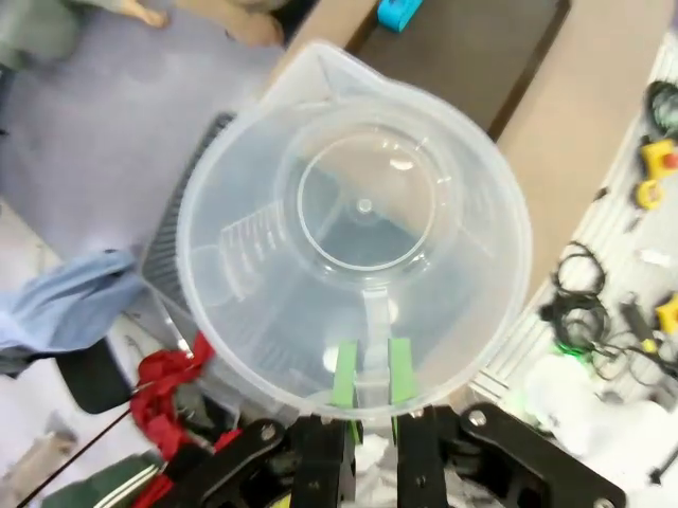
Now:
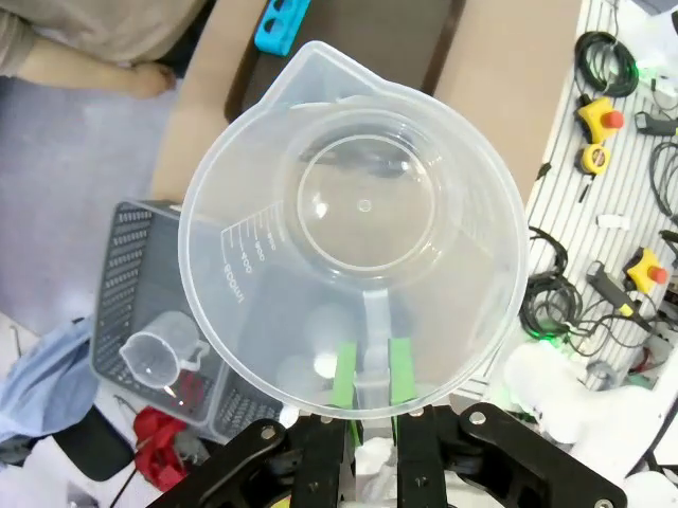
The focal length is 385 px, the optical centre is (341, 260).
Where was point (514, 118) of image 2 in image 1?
[586, 135]
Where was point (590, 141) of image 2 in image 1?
[647, 177]
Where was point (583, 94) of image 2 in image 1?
[646, 134]
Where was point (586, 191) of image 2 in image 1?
[635, 223]
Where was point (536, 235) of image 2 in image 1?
[582, 253]
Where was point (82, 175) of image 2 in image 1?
[148, 114]
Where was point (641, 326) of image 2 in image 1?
[657, 366]
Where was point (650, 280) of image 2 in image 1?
[674, 323]
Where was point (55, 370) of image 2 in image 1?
[76, 292]
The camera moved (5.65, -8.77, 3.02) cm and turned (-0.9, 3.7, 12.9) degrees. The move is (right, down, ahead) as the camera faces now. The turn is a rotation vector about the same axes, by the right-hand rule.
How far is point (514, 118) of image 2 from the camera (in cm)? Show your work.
Same point in image 1: (586, 135)
Lens distortion: too large to triangulate
Depth ≈ 55.2 cm
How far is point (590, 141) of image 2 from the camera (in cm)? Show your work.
Same point in image 1: (647, 177)
Lens distortion: too large to triangulate
Depth ≈ 67.8 cm
